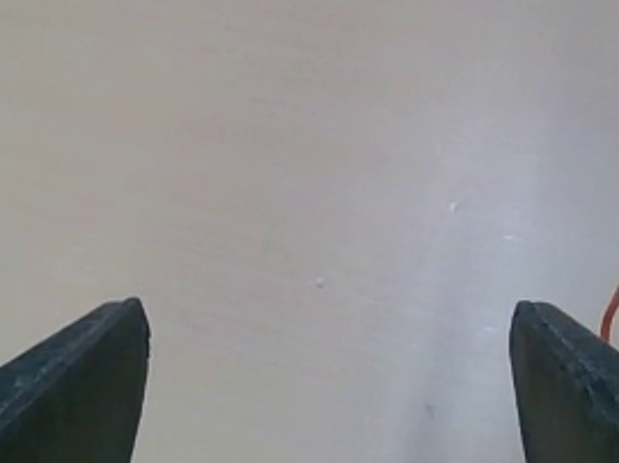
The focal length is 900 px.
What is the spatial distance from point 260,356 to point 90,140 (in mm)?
136

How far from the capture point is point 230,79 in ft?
1.374

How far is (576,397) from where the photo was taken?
10.4cm

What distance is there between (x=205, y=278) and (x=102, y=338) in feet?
0.844

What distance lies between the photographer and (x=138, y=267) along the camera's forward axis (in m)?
0.393

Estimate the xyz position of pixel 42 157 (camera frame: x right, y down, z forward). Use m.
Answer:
(-0.124, -0.035, 0.425)

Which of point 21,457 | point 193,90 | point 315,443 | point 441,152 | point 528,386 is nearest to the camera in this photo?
point 21,457

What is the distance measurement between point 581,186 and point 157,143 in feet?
0.621

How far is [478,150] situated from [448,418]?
0.374 ft

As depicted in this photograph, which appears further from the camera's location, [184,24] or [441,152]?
[184,24]

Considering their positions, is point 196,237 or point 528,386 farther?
point 196,237

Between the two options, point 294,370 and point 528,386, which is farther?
point 294,370

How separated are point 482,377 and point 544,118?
11.5 centimetres

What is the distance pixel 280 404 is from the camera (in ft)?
1.171

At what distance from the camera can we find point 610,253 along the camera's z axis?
1.147ft

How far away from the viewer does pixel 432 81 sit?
0.395m

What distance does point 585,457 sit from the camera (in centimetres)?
10.0

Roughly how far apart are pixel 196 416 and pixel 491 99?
7.17 inches

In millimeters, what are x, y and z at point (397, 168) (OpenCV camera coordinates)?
(38, -27, 383)

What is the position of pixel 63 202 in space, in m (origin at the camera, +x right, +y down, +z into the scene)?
(-0.111, -0.013, 0.413)

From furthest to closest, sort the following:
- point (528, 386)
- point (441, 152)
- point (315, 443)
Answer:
point (441, 152) → point (315, 443) → point (528, 386)

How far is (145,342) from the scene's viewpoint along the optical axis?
0.505ft

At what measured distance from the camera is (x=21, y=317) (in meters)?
0.396
